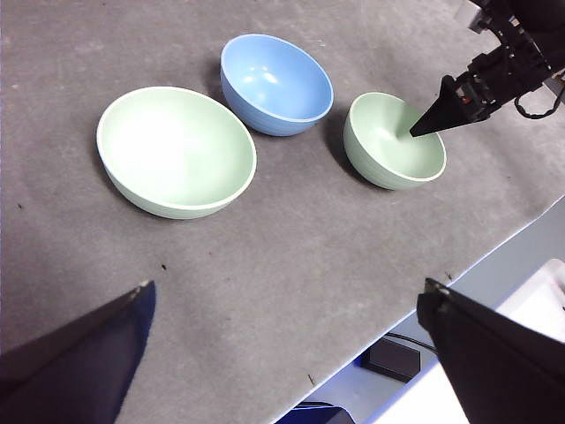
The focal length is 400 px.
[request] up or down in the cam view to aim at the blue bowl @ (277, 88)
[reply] up
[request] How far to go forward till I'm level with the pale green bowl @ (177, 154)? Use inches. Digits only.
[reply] 11.3
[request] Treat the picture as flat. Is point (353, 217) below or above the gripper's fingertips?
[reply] above
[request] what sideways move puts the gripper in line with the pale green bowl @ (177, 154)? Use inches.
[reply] 4.4 left
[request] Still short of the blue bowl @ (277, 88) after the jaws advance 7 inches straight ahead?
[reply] yes
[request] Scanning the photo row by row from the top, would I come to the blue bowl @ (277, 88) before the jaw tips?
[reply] yes
